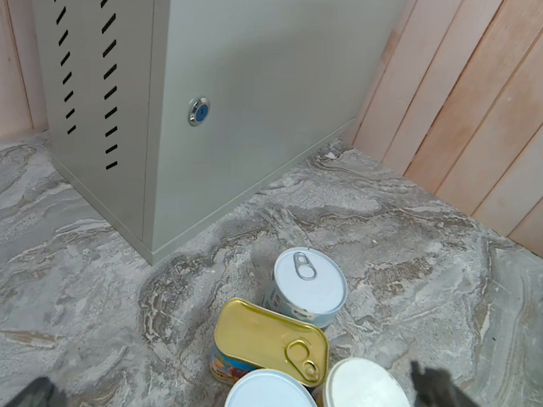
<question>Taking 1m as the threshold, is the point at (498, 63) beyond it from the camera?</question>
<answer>No.</answer>
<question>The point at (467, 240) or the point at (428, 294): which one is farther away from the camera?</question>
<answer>point at (467, 240)</answer>
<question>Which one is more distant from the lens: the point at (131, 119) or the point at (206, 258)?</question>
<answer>point at (206, 258)</answer>
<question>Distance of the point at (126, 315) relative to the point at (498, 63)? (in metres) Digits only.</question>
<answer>0.652</answer>
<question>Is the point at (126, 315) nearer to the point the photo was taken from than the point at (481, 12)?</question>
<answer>Yes.</answer>
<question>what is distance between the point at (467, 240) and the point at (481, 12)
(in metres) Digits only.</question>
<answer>0.337</answer>
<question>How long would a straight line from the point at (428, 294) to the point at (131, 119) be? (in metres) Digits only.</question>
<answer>0.410</answer>
